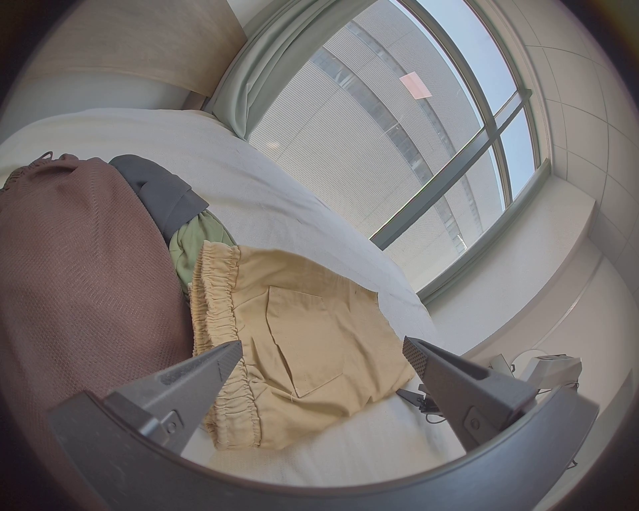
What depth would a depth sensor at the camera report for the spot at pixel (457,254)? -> The distance between the lens and the spot at pixel (457,254) is 170.7cm.
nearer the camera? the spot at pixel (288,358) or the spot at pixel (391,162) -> Comparing the spot at pixel (288,358) with the spot at pixel (391,162), the nearer to the camera is the spot at pixel (288,358).
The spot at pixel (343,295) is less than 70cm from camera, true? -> Yes.
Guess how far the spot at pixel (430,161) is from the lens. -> The spot at pixel (430,161) sits 113.2cm from the camera.
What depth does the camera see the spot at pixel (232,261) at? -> The estimated depth of the spot at pixel (232,261) from the camera is 13.3cm.
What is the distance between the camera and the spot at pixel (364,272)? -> From the lens, the spot at pixel (364,272) is about 63.8cm away.
